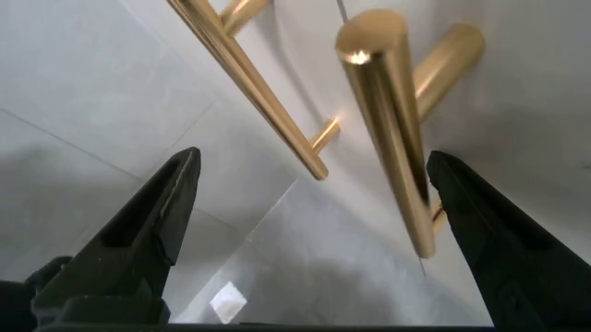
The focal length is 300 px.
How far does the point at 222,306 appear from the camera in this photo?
1048 mm

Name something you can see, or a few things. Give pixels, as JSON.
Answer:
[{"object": "brass handles", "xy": [392, 138]}]
